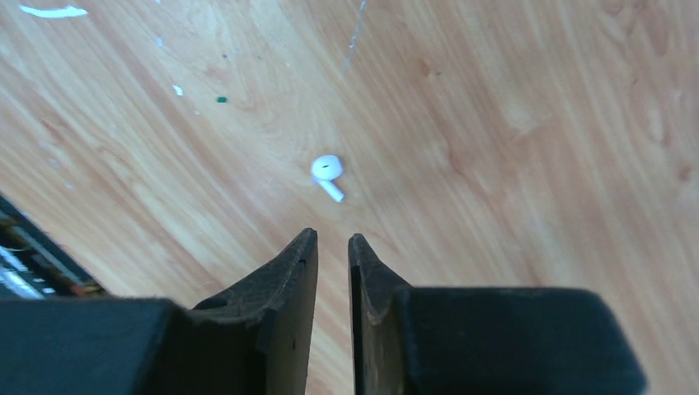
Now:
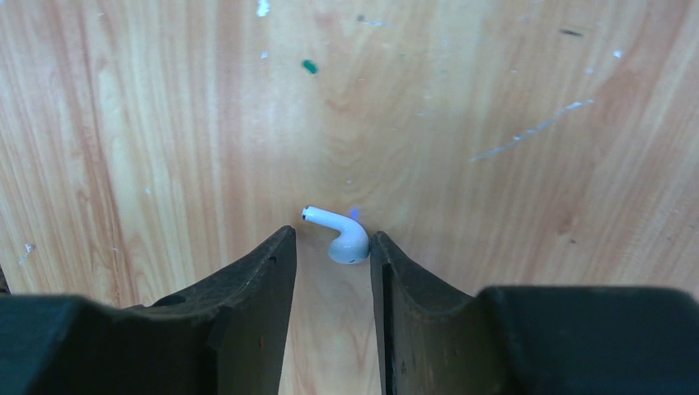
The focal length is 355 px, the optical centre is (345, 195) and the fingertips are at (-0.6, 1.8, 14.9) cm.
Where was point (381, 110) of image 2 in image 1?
[272, 91]
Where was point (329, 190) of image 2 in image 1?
[284, 155]
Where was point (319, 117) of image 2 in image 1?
[246, 120]
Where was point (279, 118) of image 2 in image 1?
[228, 136]
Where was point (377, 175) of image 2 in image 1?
[300, 126]
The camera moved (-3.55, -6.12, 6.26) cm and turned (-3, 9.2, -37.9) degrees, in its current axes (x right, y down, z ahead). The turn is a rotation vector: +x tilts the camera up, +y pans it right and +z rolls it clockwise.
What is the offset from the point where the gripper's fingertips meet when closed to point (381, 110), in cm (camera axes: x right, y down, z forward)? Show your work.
Match in image 1: (272, 91)
Lens distortion: small
Corrected for the turn = (272, 91) rotated by (3, -9.2, 37.9) degrees = (304, 25)
Disparity in y = 25 - 110 = -85 px
Pixels from centre = 25 - 195 = -170 px
Depth = (focal length * move down - pixels from centre * move ahead) / disparity = (355 * (-6.12) - (-170) * 6.26) / (-85) = (-2172.6 - (-1064.2)) / (-85) = -1108.4 / (-85) = 13.0 cm
Right of the camera = (x - centre x) * depth / focal length = (381 - 345) * 13.0 / 355 = 1.3 cm
Down from the camera = (y - centre y) * depth / focal length = (110 - 195) * 13.0 / 355 = -3.1 cm
Offset = (right, down, depth) - fingertips = (1.3, -3.1, 13.0) - (-0.6, 1.8, 14.9) = (1.9, -4.9, -1.9) cm
Between the fingers? no
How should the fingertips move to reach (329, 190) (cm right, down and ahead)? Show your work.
Match in image 1: (284, 155)
Lens distortion: small
Corrected for the turn = (284, 155) rotated by (3, -9.2, 37.9) degrees = (272, 87)
Disparity in y = 87 - 190 = -103 px
Pixels from centre = 87 - 195 = -108 px
Depth = (focal length * move down - pixels from centre * move ahead) / disparity = (355 * (-6.12) - (-108) * 6.26) / (-103) = (-2172.6 - (-676.08)) / (-103) = -1496.52 / (-103) = 14.5 cm
Right of the camera = (x - centre x) * depth / focal length = (329 - 345) * 14.5 / 355 = -0.7 cm
Down from the camera = (y - centre y) * depth / focal length = (190 - 195) * 14.5 / 355 = -0.2 cm
Offset = (right, down, depth) - fingertips = (-0.7, -0.2, 14.5) - (-0.6, 1.8, 14.9) = (-0.1, -2.0, -0.4) cm
Between the fingers? maybe
